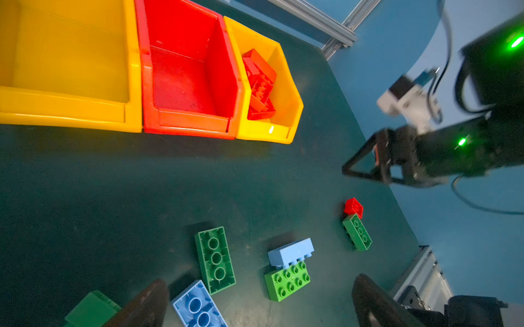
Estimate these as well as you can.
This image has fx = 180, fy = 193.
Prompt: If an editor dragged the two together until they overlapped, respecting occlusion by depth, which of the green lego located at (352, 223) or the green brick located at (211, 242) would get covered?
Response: The green lego.

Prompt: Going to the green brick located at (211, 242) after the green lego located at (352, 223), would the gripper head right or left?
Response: Left.

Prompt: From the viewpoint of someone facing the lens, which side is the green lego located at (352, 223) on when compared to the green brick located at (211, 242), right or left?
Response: Left.

